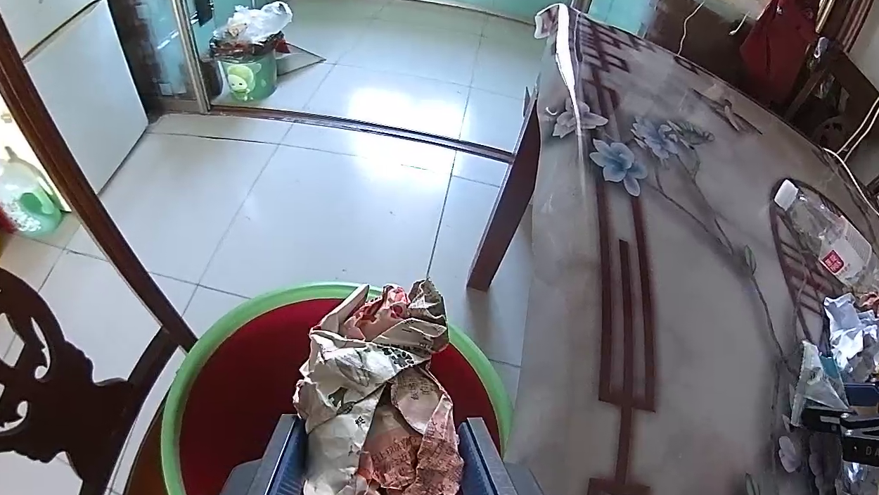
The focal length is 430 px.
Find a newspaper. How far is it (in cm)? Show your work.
Location: (385, 462)
Edge pixels: (308, 435), (452, 420)
Size in the image = √((452 - 308)² + (435 - 420)²) = 145 px
True size ≈ 3.8 cm
Depth = focal length · true size / size in the image = 430 · 3.8 / 145 = 11.3 cm
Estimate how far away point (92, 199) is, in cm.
32.1
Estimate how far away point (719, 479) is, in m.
0.186
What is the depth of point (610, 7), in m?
0.807
